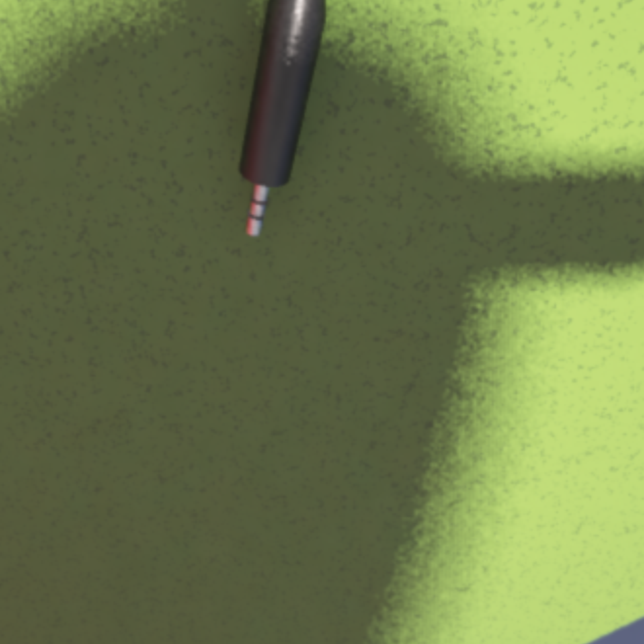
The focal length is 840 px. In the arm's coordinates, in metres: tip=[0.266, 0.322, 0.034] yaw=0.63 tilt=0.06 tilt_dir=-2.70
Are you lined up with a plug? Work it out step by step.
Plug: at (281, 82)
Spot straight below the gripper: (293, 176)
Error right in the image: about -0.002 m
Error up in the image: about 0.024 m
Image right, in the arm's axes = (cos(yaw), sin(yaw)) = (cos(0.63), sin(0.63)) = (0.808, 0.589)
Image up, in the arm's axes = (-sin(yaw), cos(yaw)) = (-0.589, 0.808)
Move = error right * image right + error up * image up = -0.002 * (0.808, 0.589) + 0.024 * (-0.589, 0.808) = (-0.016, 0.018) m
New position = tip + move = (0.266, 0.322) + (-0.016, 0.018) = (0.250, 0.340) m
Length of the move = sqrt((-0.016)^2 + 0.018^2) = 0.024 m
Lined up (within 0.02 m)? 0.024 >= 0.02, so no
